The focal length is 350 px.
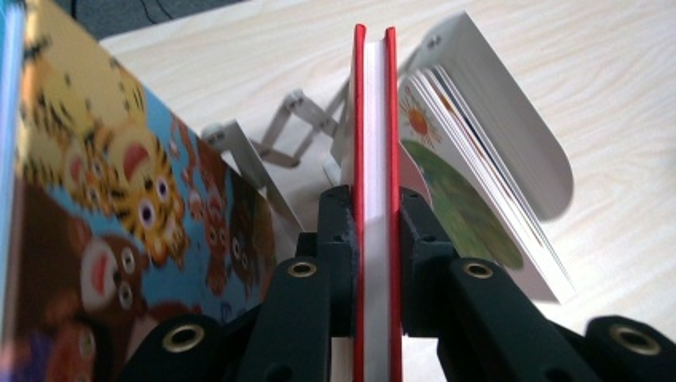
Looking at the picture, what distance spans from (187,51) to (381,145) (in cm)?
34.7

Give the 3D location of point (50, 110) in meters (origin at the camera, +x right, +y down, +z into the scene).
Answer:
(-0.067, -0.019, 0.080)

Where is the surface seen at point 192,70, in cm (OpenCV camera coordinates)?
(-15.4, -12.7, 36.3)

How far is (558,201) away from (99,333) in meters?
0.227

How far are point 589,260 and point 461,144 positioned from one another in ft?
0.807

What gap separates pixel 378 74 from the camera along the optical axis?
0.111 m

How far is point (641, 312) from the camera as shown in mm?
351

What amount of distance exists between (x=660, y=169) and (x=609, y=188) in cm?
7.7

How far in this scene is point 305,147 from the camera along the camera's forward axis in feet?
0.939

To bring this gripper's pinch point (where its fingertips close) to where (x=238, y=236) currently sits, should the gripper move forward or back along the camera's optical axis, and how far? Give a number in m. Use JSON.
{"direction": "forward", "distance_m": 0.097}

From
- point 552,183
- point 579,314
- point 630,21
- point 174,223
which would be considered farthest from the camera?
point 630,21

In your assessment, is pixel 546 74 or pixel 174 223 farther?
pixel 546 74

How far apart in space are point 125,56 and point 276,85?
159 millimetres

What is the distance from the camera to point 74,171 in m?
0.085

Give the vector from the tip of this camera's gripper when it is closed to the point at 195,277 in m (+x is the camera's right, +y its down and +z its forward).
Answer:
(-0.068, 0.028, 0.028)

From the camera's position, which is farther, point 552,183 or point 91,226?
point 552,183

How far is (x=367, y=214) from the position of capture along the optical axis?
0.306ft

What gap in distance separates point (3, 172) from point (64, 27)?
0.143 ft

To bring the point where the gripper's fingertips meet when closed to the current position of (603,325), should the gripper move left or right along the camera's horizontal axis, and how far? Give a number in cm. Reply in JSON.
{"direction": "right", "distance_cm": 3.5}

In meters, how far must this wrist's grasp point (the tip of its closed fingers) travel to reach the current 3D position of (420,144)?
0.172

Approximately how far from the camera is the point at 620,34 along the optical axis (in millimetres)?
452

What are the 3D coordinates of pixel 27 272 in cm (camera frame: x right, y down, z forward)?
(-6.2, 1.6, 6.8)

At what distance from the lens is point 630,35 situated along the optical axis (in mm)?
453

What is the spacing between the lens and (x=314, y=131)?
265 mm

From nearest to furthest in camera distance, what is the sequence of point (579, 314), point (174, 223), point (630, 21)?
point (174, 223) → point (579, 314) → point (630, 21)

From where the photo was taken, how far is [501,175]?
22.7cm

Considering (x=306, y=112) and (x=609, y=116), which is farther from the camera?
(x=609, y=116)
